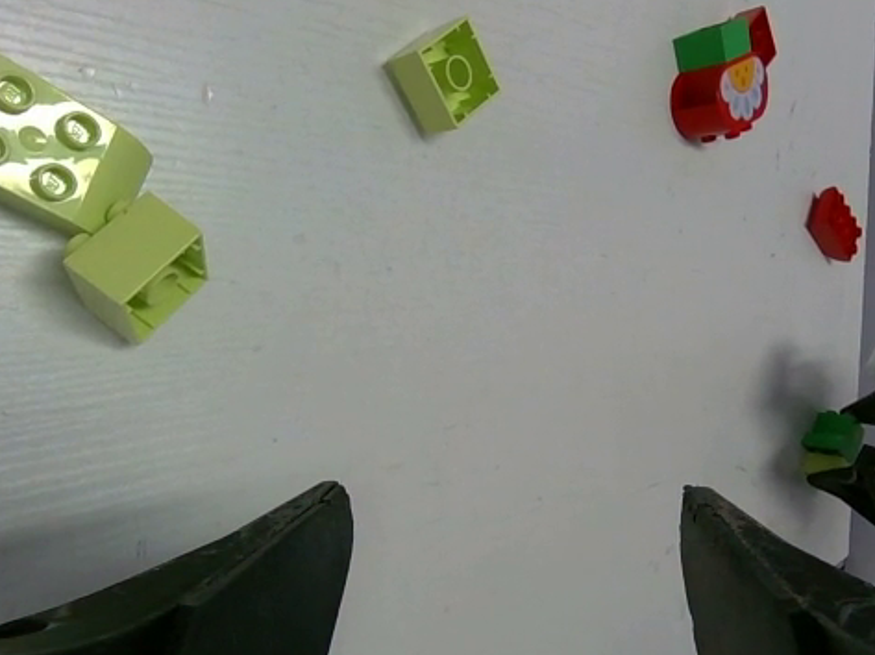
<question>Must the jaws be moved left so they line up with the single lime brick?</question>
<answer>yes</answer>
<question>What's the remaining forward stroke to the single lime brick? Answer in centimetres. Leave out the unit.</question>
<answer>20.1</answer>
